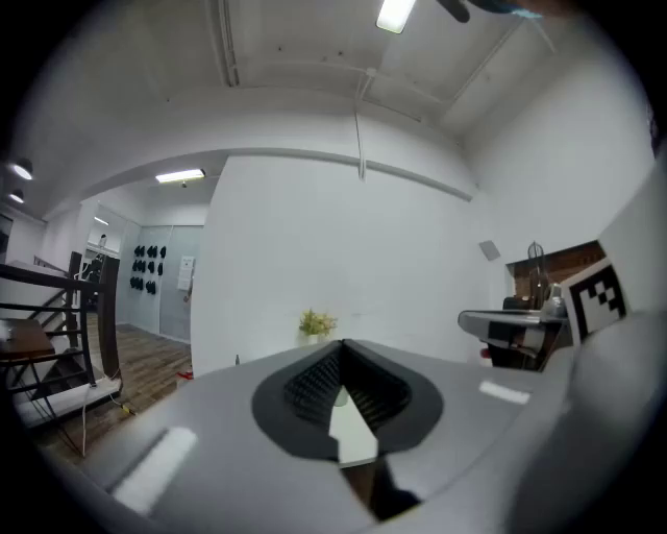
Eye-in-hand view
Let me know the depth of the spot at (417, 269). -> 39.3 in
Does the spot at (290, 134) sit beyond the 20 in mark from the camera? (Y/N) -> Y
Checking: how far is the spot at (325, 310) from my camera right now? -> 33.4 in
